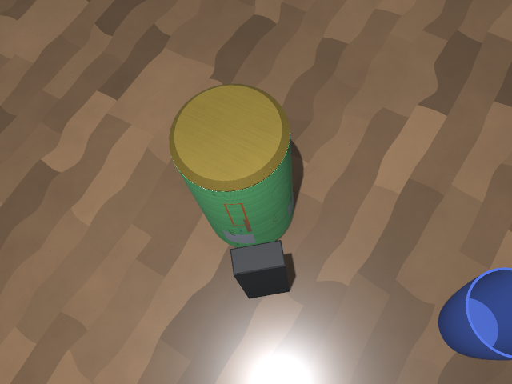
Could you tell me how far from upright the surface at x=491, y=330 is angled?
90 deg
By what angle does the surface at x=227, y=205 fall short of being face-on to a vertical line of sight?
90 deg
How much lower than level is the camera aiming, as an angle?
67 deg
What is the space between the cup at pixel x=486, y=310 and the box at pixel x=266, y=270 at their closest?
99mm
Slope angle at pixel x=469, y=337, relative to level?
89 deg
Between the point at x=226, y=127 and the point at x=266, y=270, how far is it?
82mm
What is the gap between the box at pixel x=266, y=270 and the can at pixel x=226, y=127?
19mm
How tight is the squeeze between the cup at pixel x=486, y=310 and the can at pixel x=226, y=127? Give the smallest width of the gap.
116mm
